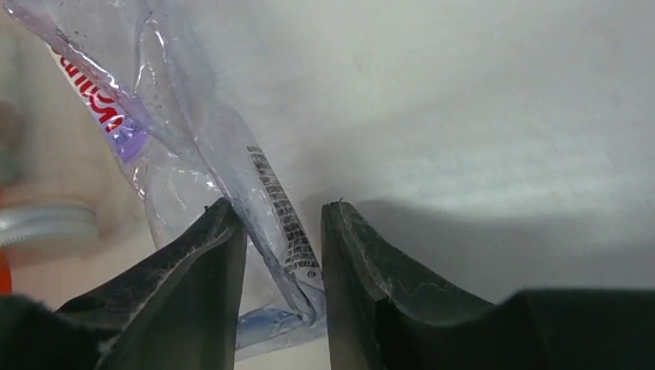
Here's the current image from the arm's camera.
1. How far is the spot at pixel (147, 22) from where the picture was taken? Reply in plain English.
Roughly 0.154 meters from the viewpoint.
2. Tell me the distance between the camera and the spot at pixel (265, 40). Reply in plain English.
Around 0.184 meters.
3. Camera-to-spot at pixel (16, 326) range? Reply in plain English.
0.032 meters or so.
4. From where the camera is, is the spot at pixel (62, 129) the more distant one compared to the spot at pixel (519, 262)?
yes
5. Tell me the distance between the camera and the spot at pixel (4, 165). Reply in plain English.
That's 0.203 meters.
